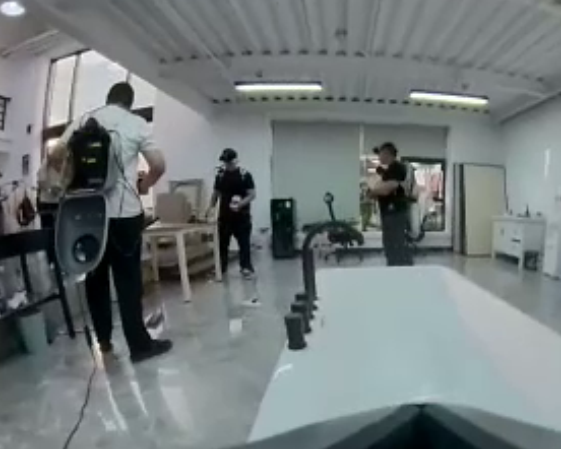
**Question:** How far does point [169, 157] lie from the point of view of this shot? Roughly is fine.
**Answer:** About 5.6 m

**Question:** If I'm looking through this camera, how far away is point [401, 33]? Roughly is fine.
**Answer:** About 2.8 m

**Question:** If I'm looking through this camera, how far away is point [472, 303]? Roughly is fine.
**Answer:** About 0.9 m

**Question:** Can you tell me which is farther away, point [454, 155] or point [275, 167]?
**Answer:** Point [275, 167]

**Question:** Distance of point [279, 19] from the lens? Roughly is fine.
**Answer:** About 2.9 m

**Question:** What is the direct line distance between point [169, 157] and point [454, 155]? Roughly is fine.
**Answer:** About 4.7 m

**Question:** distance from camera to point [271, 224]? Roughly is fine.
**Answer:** About 5.1 m

